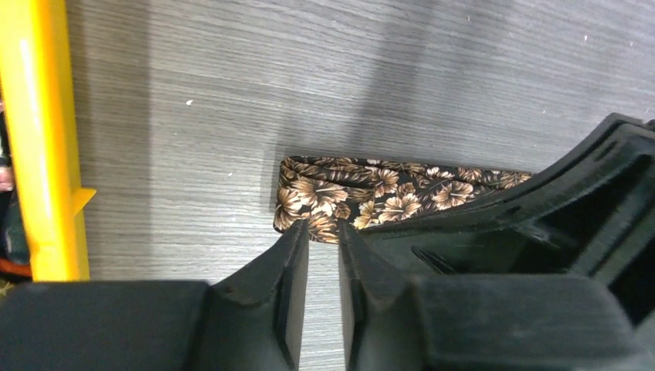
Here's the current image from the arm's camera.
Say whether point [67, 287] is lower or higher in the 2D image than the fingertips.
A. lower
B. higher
A
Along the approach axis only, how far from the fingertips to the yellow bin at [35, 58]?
0.015m.
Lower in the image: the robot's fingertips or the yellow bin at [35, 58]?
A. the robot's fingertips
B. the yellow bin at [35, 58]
A
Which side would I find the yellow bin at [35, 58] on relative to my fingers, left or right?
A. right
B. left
B
